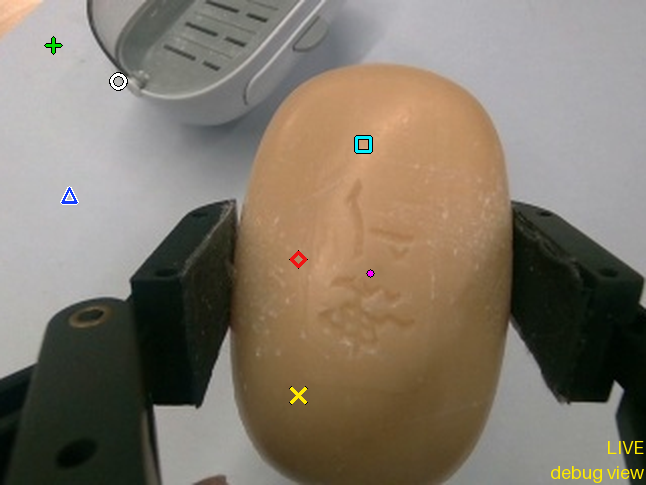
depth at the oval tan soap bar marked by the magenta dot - 80 millimeters.
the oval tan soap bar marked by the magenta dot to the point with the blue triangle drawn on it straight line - 215 millimeters.
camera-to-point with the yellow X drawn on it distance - 81 millimeters.
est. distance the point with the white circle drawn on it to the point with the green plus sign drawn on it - 52 millimeters.
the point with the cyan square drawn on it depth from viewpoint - 87 millimeters.
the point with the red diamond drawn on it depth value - 84 millimeters.
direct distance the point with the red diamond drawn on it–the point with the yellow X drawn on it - 25 millimeters.
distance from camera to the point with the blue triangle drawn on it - 237 millimeters.
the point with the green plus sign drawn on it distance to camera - 266 millimeters.
